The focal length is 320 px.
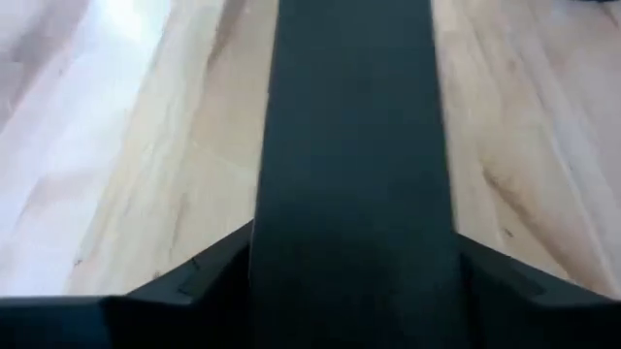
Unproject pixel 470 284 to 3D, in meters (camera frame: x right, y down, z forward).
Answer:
(0.038, 0.026, 0.075)

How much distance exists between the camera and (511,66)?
0.810ft

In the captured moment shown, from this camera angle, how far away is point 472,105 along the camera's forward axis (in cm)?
22.7

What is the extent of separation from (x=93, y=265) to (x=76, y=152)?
0.089m

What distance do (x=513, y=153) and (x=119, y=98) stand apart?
29.0 cm

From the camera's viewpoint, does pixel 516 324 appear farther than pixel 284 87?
No

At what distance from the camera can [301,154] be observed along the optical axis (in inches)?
3.51

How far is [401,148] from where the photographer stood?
89mm

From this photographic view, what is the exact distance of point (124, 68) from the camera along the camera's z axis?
259mm

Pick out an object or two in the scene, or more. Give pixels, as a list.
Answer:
- cable duct (354, 115)

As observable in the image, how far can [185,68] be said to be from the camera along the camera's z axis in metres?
0.257

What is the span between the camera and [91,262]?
180 millimetres

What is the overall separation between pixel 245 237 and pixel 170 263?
0.116m

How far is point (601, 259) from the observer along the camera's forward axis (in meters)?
0.173

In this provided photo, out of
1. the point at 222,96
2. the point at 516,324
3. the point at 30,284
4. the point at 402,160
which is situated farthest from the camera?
the point at 222,96

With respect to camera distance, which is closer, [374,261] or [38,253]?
[374,261]

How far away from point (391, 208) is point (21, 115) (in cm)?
29.2

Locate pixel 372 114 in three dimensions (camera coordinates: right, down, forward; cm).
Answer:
(1.8, -1.9, 9.3)
